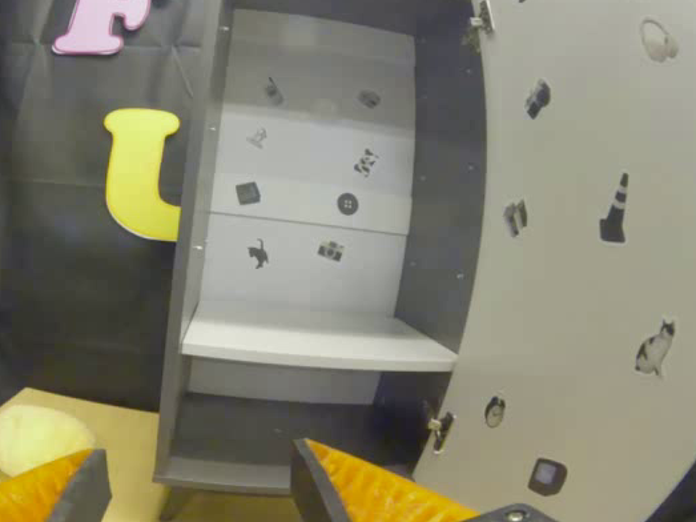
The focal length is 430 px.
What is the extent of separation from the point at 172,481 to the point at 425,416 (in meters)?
0.366

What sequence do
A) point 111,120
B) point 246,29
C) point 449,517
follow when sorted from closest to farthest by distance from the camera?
1. point 449,517
2. point 246,29
3. point 111,120

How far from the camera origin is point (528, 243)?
44.7 cm

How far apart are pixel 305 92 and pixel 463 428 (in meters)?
0.684

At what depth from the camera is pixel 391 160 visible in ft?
2.626

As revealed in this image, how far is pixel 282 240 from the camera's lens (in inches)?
30.09

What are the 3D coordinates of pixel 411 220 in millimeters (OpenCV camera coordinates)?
(124, -84, 802)

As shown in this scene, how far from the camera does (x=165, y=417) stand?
450mm

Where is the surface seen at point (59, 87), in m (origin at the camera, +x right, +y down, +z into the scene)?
(-0.635, -0.469, 0.735)

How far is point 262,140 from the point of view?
0.736 metres

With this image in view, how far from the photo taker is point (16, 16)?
66.9cm

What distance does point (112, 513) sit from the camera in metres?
0.474

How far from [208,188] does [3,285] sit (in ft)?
1.967

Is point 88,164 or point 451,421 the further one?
point 88,164

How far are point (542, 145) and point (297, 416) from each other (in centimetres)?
61.3

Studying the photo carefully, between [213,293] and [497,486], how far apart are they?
23.43 inches

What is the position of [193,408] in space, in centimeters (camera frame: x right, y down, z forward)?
(-24.8, 29.3, 65.7)

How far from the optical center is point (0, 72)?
2.196ft

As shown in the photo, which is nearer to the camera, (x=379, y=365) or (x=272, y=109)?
(x=379, y=365)

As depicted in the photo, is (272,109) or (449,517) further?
(272,109)

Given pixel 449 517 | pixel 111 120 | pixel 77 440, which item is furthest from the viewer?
pixel 111 120

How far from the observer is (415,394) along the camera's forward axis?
65.2cm

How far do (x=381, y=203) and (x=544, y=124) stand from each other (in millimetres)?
422
